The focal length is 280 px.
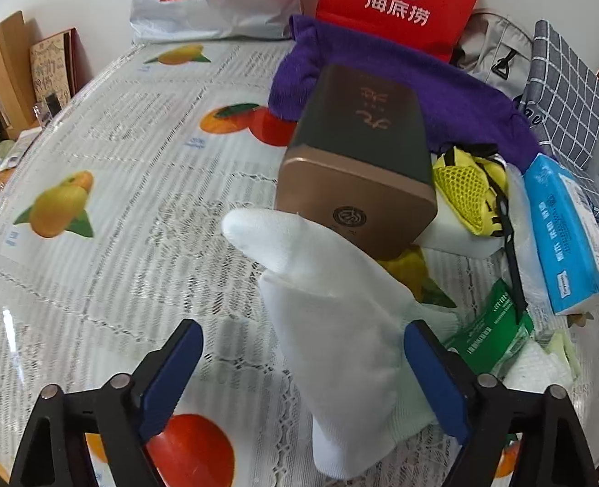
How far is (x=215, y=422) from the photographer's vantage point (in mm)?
112

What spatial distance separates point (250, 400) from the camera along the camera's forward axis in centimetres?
12.1

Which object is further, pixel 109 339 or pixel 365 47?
pixel 365 47

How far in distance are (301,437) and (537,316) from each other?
0.695 feet

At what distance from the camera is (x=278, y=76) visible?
0.201 metres

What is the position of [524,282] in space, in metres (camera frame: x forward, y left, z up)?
(0.182, -0.193, -0.033)

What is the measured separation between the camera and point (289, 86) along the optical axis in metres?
0.201

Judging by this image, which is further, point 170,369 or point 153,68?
point 153,68

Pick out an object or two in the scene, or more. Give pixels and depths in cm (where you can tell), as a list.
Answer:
- fruit-print tablecloth [81, 249]: 14.2 cm
- green packet [487, 332]: 14.7 cm
- yellow mesh bag [469, 195]
- white glove [332, 322]: 10.1 cm
- brown-and-green tin [359, 158]: 12.5 cm

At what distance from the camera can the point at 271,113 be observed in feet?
0.738

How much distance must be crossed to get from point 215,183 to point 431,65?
1.221 ft

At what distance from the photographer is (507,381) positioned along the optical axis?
0.123 metres

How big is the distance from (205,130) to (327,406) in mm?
211

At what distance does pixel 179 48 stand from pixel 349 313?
0.383 metres

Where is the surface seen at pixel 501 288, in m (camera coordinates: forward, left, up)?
(0.171, -0.153, -0.034)

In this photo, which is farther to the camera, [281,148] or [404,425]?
[281,148]

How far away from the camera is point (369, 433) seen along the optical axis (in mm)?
95

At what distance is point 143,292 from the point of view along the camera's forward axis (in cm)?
13.8
